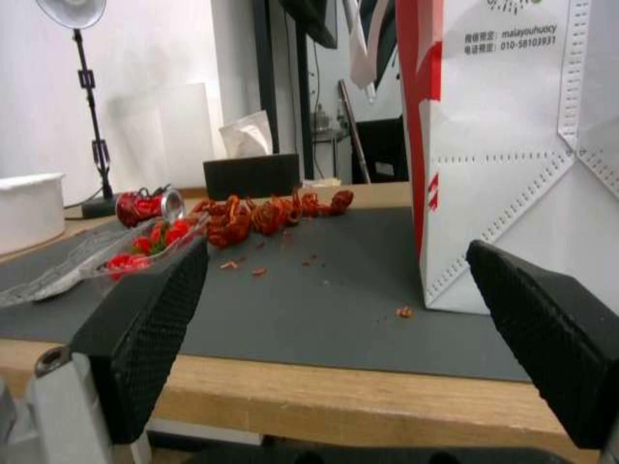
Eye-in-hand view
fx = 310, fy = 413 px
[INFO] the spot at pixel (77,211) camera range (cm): 85.4
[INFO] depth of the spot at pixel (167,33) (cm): 86.4
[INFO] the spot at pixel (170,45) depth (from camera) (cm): 87.1
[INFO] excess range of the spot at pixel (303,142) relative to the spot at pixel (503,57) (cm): 119.8
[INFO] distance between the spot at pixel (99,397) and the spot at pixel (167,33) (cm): 97.5
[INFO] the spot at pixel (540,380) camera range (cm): 8.7
